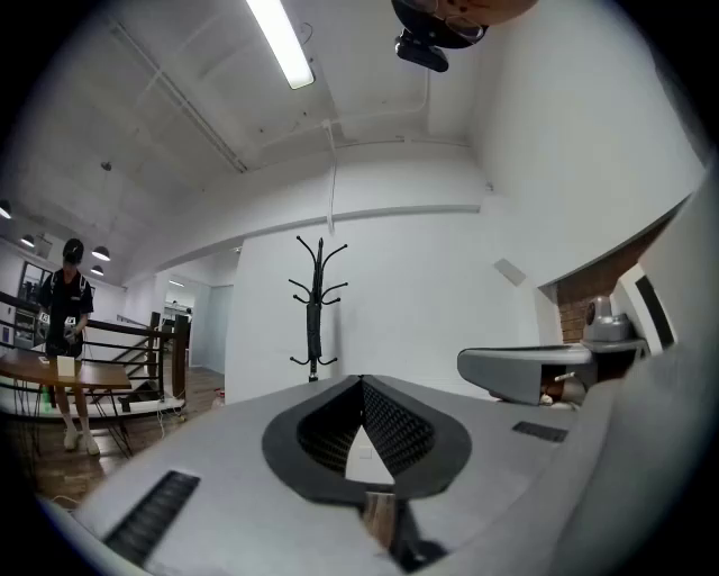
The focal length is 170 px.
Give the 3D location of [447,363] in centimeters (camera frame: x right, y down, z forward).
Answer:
(54.9, 48.2, 95.0)

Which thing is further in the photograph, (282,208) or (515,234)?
(282,208)

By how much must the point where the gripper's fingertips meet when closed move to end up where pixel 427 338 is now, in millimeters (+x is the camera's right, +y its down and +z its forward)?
(421, 271, 914)

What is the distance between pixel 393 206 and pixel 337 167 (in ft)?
2.835

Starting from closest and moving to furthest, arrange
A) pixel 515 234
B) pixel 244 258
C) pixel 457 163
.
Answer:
1. pixel 515 234
2. pixel 457 163
3. pixel 244 258

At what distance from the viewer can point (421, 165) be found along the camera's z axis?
136.1 centimetres

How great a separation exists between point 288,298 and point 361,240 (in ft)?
2.479

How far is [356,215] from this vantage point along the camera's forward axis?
1.382 meters

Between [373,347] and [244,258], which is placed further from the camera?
[244,258]

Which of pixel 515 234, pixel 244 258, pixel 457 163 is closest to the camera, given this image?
pixel 515 234

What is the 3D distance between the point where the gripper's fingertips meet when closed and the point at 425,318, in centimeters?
104.8

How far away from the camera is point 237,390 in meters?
1.187

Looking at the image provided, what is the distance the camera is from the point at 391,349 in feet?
3.451

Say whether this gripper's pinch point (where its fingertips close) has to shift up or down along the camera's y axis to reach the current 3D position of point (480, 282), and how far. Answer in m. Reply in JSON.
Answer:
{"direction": "up", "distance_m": 0.086}

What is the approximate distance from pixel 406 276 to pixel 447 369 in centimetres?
67.8

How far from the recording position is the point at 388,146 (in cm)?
152.1

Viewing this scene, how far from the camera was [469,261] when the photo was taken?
109.7cm

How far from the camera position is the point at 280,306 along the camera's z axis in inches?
51.61

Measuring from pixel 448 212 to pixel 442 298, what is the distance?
735 mm

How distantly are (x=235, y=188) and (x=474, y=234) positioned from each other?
3073 mm

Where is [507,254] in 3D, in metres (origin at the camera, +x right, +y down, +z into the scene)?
(1.102, -0.246, 1.032)

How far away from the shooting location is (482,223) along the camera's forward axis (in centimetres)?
114.9

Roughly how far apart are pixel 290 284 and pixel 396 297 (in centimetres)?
85.6

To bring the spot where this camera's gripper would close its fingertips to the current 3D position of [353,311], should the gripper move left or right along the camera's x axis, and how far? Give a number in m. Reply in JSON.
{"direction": "left", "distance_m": 0.058}

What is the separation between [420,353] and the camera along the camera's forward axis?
1.005 metres

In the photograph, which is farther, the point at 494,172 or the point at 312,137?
the point at 312,137

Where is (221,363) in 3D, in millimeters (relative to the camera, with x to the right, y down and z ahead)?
(-3573, 1972, 3441)
